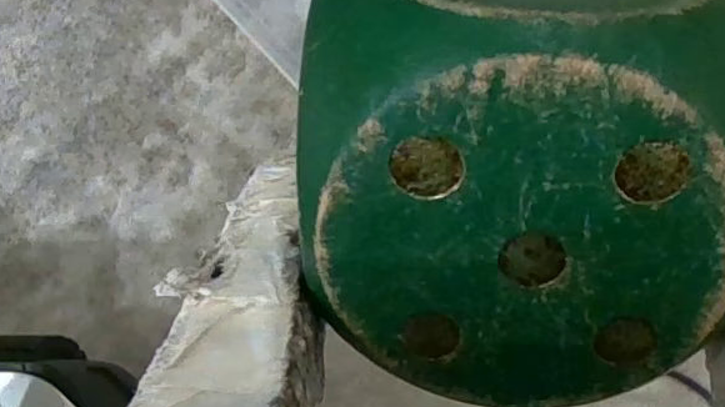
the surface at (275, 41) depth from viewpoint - 26.3in
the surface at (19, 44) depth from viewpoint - 27.8in
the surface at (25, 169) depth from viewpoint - 27.2in
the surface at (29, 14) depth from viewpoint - 27.9in
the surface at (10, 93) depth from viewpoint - 27.6in
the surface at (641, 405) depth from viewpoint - 23.8in
